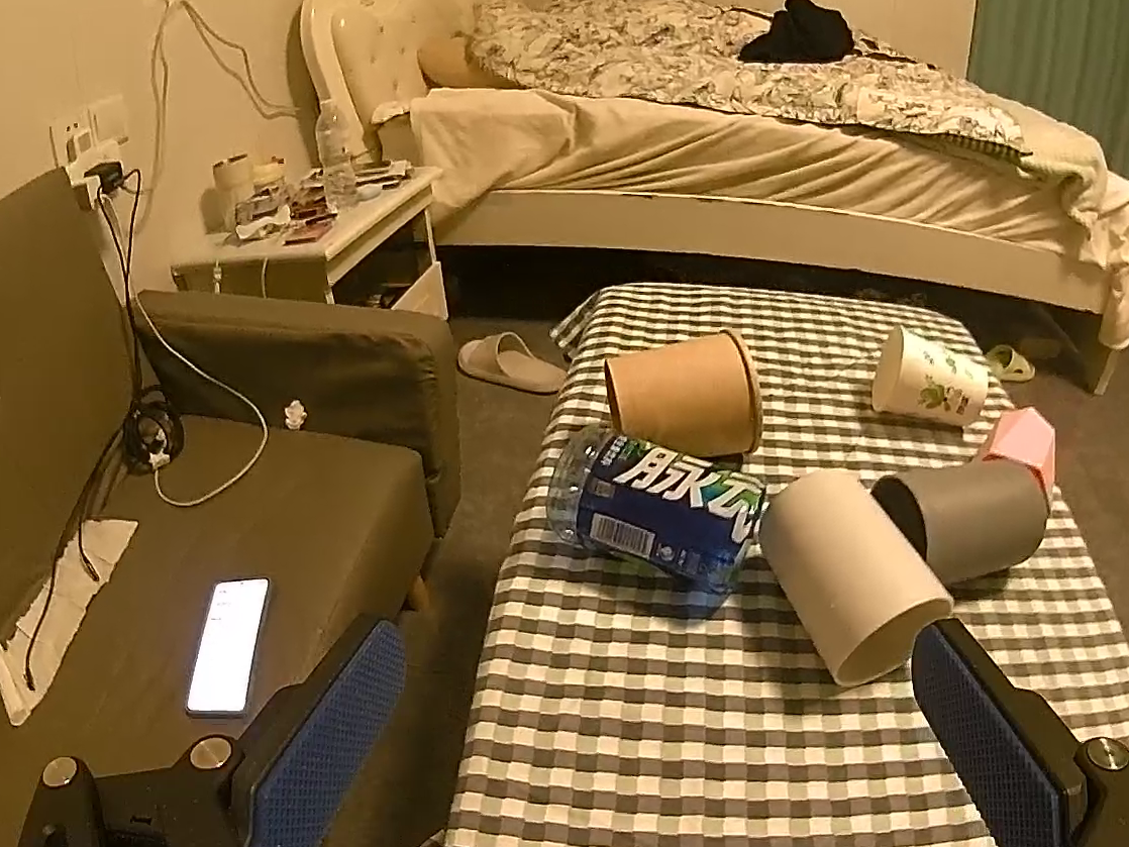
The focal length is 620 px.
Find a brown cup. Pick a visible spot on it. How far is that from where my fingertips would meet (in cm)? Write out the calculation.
Where the fingertips would meet: pixel (654, 608), depth ≈ 13.1 cm
Brown cup: pixel (686, 392), depth ≈ 38.0 cm
Forward = object depth − fingertip depth = 38.0 − 13.1 = 24.9 cm
Right of the fingertips ≈ 1.9 cm
Down from the fingertips ≈ -6.8 cm
Distance = √(forward² + right² + down²) = √(24.9² + 1.9² + (-6.8)²) = 25.9 cm
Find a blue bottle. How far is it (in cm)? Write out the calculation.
Pixel: (655, 508)
Opposite edges: (554, 470), (749, 541)
Size in the image = √((749 − 554)² + (541 − 470)²) = 208 px
True size ≈ 11.0 cm
Depth = focal length × true size ÷ size in the image = 620 × 11.0 ÷ 208 = 32.8 cm
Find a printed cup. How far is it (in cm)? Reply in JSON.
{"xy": [933, 377], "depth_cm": 43.7}
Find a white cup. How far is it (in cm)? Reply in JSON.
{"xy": [847, 573], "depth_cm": 28.2}
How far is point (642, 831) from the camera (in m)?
0.24
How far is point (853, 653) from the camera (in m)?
0.27
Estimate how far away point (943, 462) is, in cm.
43.9
